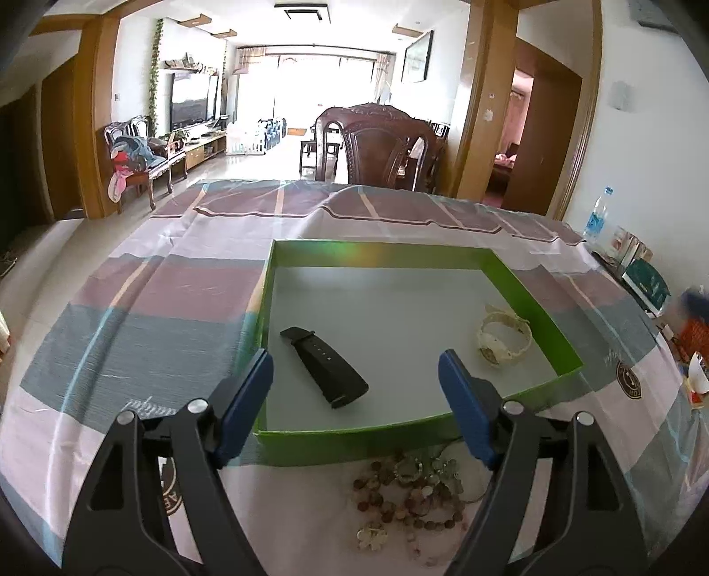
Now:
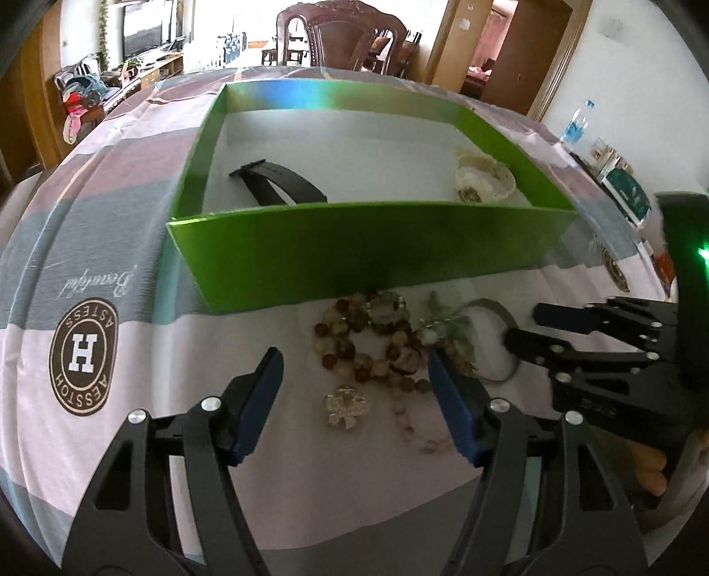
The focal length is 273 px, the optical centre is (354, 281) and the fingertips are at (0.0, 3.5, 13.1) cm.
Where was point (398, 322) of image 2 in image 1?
[417, 480]
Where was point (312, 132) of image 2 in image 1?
[351, 286]
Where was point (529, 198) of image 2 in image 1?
[544, 350]
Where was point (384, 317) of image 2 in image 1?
[407, 476]
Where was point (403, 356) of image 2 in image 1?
[418, 503]
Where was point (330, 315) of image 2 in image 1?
[366, 473]
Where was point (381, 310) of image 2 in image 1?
[405, 469]
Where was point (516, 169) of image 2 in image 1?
[533, 322]
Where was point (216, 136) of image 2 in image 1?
[270, 295]
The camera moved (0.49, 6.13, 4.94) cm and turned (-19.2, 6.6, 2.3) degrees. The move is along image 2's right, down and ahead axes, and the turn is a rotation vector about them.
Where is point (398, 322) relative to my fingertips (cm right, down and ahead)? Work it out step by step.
Match in image 1: (417, 480)
Lens distortion: too large to triangulate
Estimated depth ≈ 15.2 cm
Right of the camera = (x - centre x) × depth / focal length = (398 - 354) × 15.2 / 273 = 2.4 cm
Down from the camera = (y - centre y) × depth / focal length = (322 - 281) × 15.2 / 273 = 2.3 cm
Offset = (right, down, depth) - fingertips = (2.4, 2.3, 15.2) - (0.0, 3.5, 13.1) = (2.4, -1.2, 2.1) cm
Would the fingertips close on that exact spot? no
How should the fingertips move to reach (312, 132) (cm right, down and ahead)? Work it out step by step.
Match in image 1: (351, 286)
Lens distortion: too large to triangulate
Estimated depth ≈ 26.3 cm
Right of the camera ≈ -4.6 cm
Down from the camera ≈ -16.1 cm
Offset = (right, down, depth) - fingertips = (-4.6, -16.1, 26.3) - (0.0, 3.5, 13.1) = (-4.6, -19.6, 13.2) cm
Would the fingertips close on that exact spot? no
